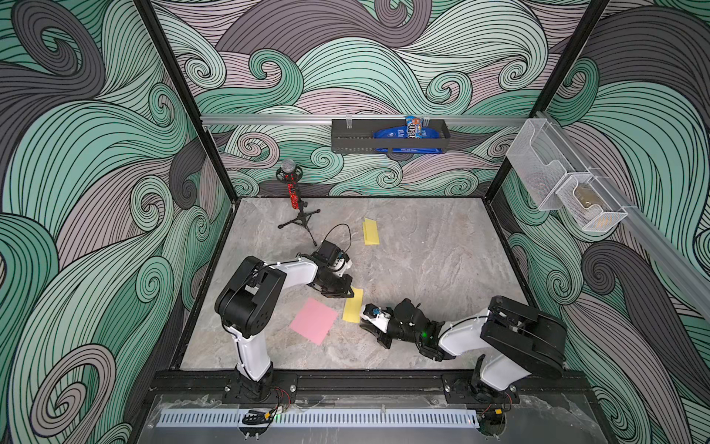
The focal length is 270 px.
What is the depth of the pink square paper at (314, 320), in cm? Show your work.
Edge pixels: (298, 310), (330, 329)
Physical size ≈ 12.4 cm
Apparent size = √((330 − 298)² + (329 − 310)²) = 37 px
Depth = focal length × physical size / apparent size = 270 × 12.4 / 37 = 90.5 cm
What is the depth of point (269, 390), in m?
0.73
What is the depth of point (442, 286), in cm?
95.2
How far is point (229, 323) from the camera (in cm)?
52.4
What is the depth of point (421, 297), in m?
0.93
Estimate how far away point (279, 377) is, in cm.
76.1
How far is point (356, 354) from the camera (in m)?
0.81
